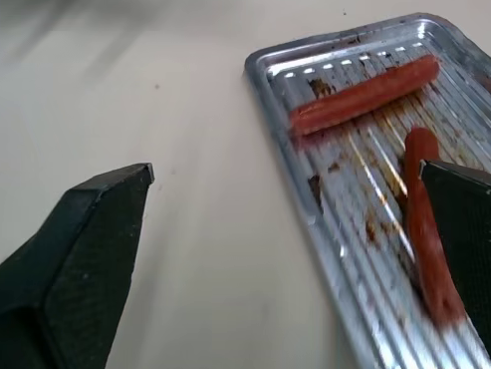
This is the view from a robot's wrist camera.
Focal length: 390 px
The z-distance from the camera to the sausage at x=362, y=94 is 0.215 m.
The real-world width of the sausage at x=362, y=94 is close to 0.017 m.
